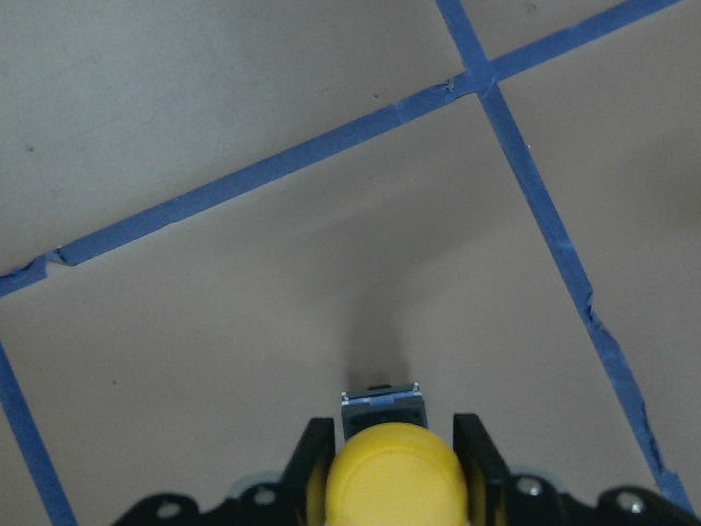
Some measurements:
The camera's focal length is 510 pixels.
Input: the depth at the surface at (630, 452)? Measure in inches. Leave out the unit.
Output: 8.5
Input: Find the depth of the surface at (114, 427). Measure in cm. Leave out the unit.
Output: 21.8
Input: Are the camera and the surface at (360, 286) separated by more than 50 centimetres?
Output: no
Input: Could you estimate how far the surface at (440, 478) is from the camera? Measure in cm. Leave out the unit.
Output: 14.0
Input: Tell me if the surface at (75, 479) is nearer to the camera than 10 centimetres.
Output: no
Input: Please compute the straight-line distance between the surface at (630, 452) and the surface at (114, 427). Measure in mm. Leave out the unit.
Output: 221
